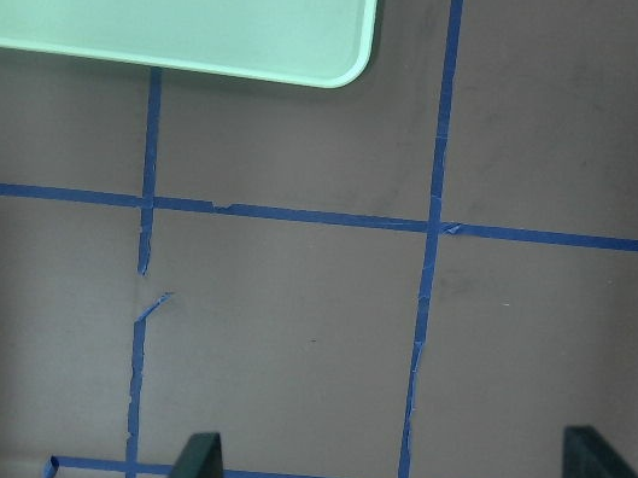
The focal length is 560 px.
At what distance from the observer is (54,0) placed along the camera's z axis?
46.6 cm

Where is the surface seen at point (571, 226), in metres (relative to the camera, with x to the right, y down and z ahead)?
(0.217, -0.011, 0.473)

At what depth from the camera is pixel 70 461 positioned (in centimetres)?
50.5

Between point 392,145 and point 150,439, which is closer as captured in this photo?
point 392,145

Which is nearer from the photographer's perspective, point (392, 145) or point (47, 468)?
point (392, 145)

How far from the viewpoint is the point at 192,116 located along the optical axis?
0.47 meters

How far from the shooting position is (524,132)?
0.47m

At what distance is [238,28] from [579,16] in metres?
0.28

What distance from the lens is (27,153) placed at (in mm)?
479

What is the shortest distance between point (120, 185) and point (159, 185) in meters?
0.03

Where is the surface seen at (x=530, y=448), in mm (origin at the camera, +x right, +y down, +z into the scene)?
(190, 188, 493)

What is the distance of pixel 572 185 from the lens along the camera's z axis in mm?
469

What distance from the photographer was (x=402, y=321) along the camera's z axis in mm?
485

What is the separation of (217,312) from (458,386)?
22.1 cm

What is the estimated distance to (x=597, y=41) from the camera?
17.98 inches

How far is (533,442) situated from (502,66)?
0.33 m

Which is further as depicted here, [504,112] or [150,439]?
[150,439]

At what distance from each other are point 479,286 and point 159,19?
348mm

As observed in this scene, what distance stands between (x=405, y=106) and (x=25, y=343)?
0.38 m

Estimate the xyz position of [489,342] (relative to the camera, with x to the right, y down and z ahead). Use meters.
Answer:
(0.149, 0.091, 0.484)

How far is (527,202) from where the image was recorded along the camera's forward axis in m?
0.47
